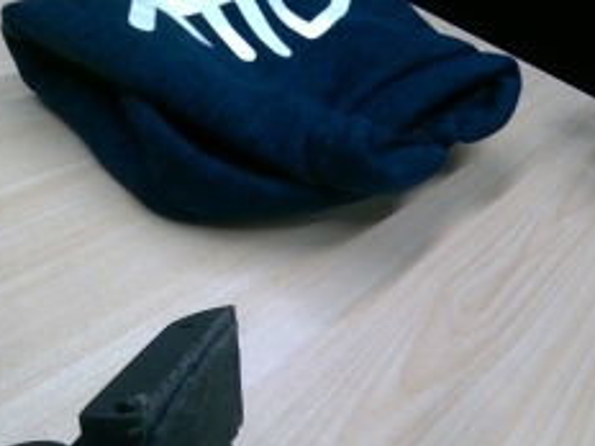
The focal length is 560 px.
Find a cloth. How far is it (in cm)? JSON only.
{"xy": [255, 108], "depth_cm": 20.6}
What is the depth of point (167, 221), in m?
0.212
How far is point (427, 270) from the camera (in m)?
0.235
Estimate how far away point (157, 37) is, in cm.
21.2
